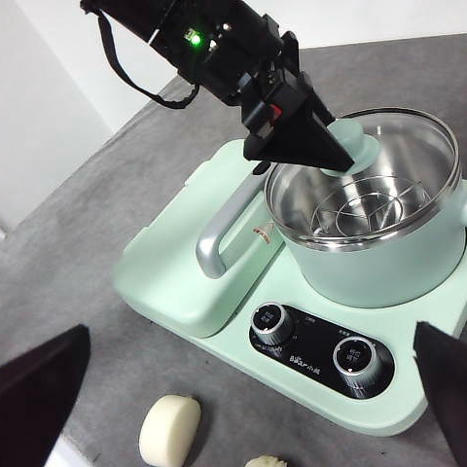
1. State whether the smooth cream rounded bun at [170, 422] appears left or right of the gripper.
left
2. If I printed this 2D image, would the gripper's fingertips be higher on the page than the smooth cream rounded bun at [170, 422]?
yes
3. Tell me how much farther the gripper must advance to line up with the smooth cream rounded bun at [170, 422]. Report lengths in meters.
0.202 m
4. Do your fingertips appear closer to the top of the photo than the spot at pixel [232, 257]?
no
